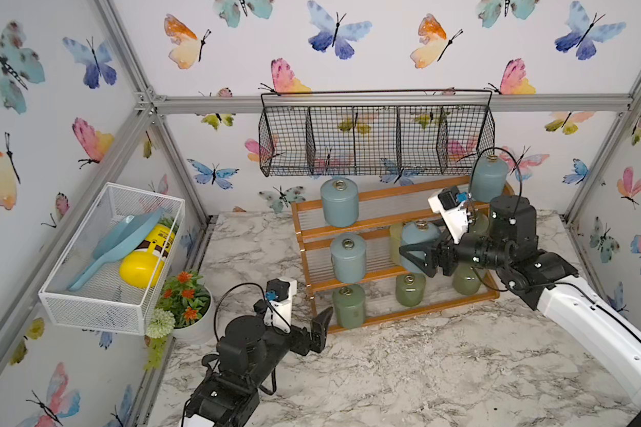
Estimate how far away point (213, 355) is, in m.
0.571
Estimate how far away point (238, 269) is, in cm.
111.4
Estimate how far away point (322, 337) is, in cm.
68.6
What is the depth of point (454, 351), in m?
0.953
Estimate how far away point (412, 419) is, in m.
0.851
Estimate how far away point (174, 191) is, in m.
1.102
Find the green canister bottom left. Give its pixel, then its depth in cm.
(349, 299), 92.1 cm
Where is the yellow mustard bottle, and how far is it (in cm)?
(142, 267), 71.0 cm
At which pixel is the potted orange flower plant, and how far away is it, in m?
(184, 312), 0.864 m
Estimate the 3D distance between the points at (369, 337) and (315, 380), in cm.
16.7
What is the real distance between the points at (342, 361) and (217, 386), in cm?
39.6
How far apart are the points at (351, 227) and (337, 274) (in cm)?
13.2
